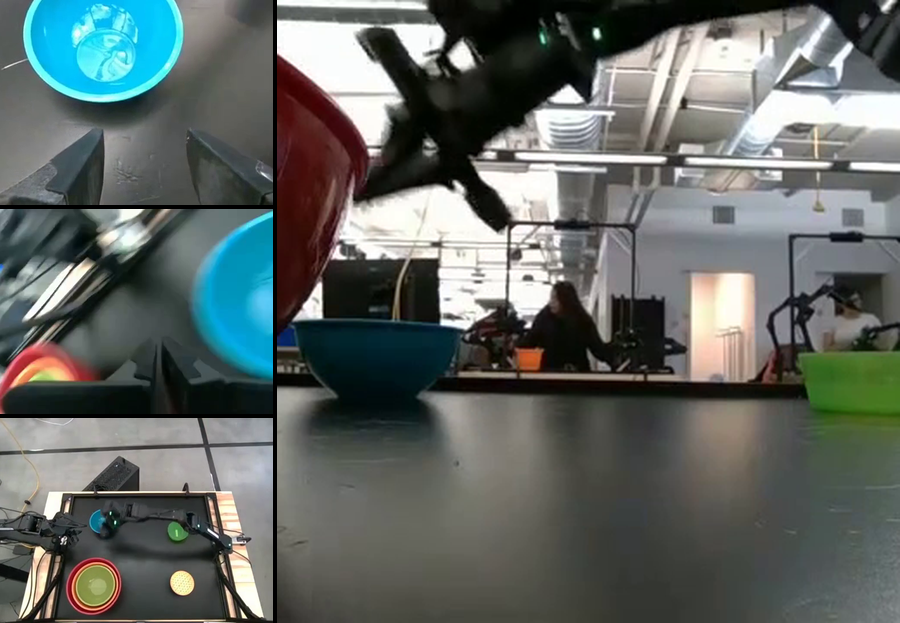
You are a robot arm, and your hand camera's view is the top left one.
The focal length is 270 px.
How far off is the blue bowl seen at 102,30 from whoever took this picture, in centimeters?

approx. 33.3 centimetres

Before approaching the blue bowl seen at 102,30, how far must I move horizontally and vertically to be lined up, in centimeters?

3.3 centimetres left, 1.7 centimetres up

